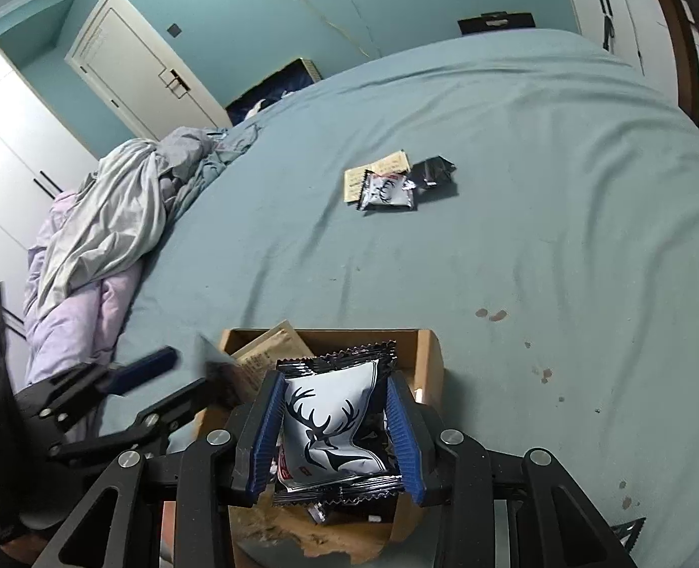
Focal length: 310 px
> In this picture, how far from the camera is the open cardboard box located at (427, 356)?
approximately 17.5 cm
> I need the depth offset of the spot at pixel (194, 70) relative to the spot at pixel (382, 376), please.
approximately 148.6 cm
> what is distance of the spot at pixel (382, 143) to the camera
approximately 46.1 cm
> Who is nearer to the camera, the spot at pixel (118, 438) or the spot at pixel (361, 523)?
the spot at pixel (118, 438)
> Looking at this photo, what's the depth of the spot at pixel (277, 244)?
approximately 42.6 cm
